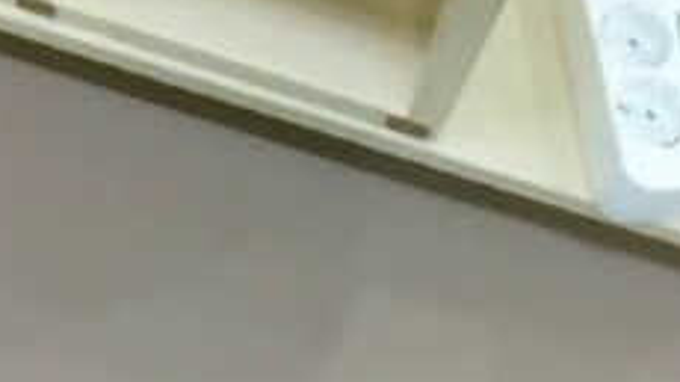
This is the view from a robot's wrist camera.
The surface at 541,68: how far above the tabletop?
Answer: 4.8 cm.
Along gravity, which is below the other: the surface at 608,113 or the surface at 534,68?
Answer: The surface at 534,68.
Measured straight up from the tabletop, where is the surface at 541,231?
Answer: 0.0 cm.
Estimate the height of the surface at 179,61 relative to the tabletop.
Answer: 5.2 cm.
